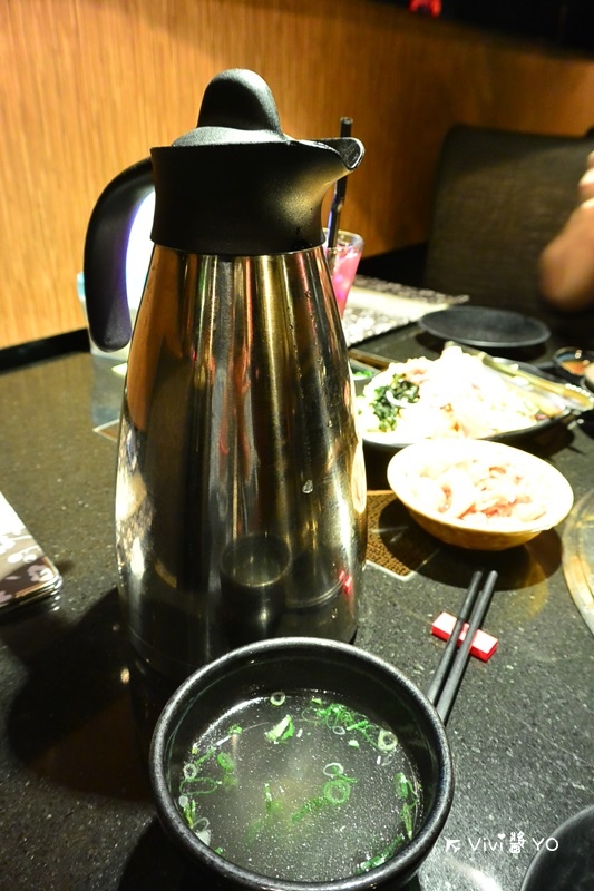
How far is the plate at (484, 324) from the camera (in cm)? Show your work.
Opposite edges: (419, 319), (548, 339)
Real size ≈ 16.9 cm
Apparent size = √((548 - 419)² + (339 - 319)²) = 131 px
Focal length ≈ 670 px
Depth = focal length × real size / apparent size = 670 × 16.9 / 131 = 86.4 cm
